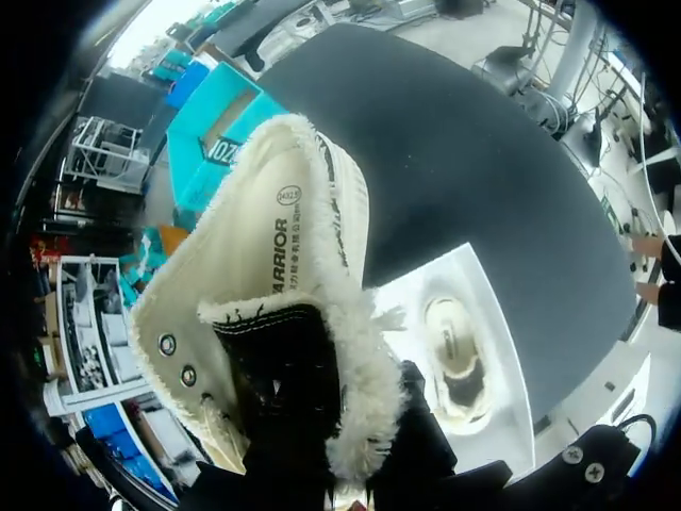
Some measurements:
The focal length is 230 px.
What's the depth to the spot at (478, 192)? About 31.4 cm
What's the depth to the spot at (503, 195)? About 29.8 cm
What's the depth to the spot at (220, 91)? About 47.1 cm
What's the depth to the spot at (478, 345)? About 26.6 cm
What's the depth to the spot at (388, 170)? About 36.9 cm
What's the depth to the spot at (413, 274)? About 34.8 cm
